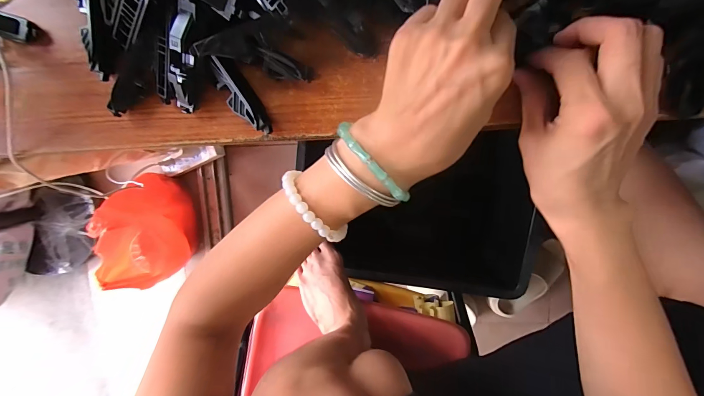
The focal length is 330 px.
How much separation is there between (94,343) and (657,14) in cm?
146.6

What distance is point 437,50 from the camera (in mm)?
177

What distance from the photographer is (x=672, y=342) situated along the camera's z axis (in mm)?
235

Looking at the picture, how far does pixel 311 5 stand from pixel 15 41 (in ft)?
0.843

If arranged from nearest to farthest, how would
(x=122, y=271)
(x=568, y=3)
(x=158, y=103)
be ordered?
(x=568, y=3) < (x=158, y=103) < (x=122, y=271)

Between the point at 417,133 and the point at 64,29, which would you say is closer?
the point at 417,133

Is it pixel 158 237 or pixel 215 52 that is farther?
pixel 158 237

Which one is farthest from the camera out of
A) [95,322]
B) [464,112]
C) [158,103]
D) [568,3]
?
[95,322]

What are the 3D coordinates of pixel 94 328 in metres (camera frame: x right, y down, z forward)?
(-0.811, 0.411, 1.041)

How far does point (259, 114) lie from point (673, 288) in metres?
0.444

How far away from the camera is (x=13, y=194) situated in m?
0.871

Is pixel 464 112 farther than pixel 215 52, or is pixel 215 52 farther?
pixel 215 52

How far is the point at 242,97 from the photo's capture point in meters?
0.248

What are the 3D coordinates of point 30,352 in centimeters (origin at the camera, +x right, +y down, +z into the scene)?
(-108.1, 51.9, 111.2)

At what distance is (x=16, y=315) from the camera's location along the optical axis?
3.321ft

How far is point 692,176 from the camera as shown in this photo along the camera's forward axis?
717 mm

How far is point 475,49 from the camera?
6.68 inches

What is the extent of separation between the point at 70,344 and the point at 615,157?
1409mm

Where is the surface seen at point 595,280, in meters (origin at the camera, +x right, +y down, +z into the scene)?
(0.167, 0.056, 0.227)

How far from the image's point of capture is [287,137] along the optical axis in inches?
10.47

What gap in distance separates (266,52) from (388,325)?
1.354 feet

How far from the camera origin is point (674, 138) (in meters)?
0.747

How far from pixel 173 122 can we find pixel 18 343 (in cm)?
133.2
